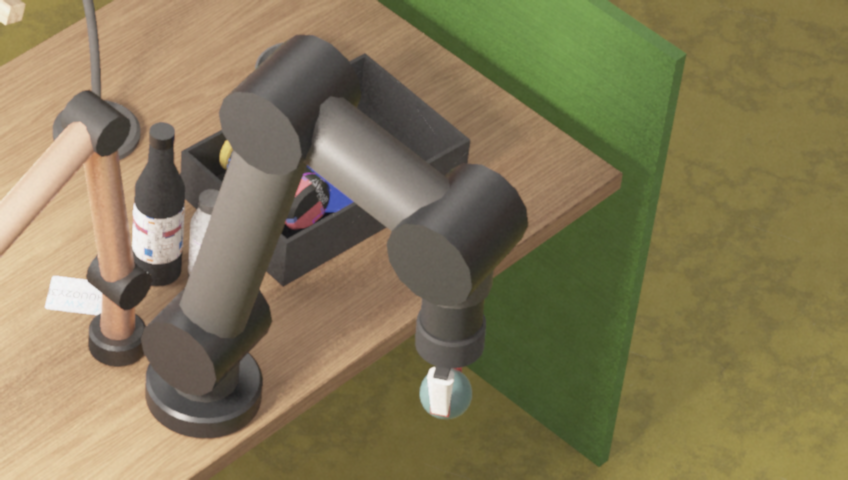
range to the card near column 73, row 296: 3.90 m
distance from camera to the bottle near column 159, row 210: 3.83 m
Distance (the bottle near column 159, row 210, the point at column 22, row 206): 0.37 m
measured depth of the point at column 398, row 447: 4.59 m
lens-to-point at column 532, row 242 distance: 4.05 m
